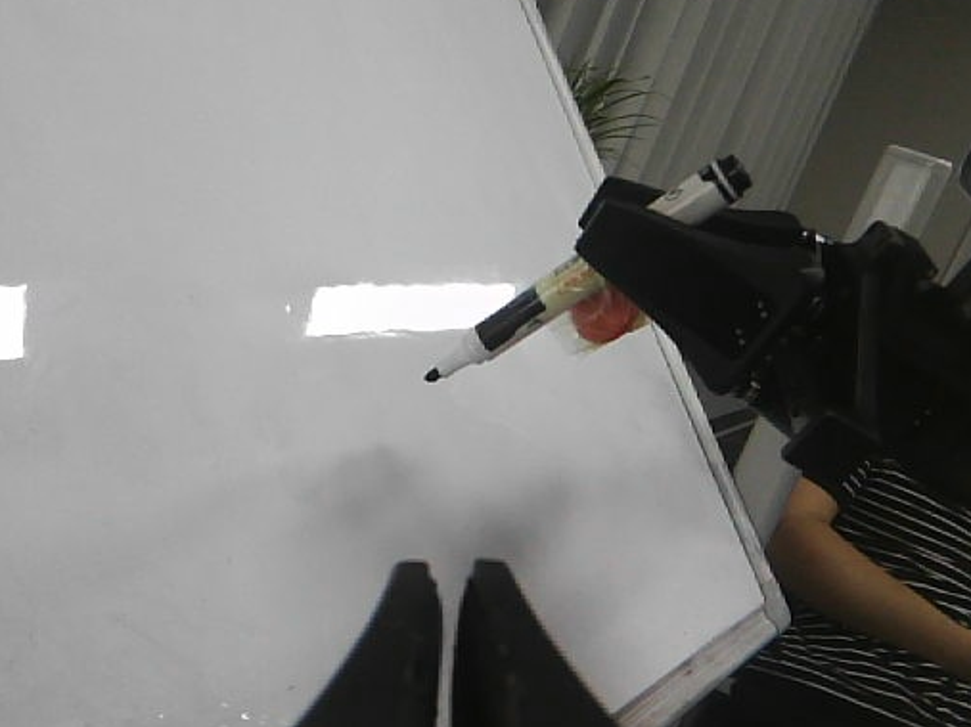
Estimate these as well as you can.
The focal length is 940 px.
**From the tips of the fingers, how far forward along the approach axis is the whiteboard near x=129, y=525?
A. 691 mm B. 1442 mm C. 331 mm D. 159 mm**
D

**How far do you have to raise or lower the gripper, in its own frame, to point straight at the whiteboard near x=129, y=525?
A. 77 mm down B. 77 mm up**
A

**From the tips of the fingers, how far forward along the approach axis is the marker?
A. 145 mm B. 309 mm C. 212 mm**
C

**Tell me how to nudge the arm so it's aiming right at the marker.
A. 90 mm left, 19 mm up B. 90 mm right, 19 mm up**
B

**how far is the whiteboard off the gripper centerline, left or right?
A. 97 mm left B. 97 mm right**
A

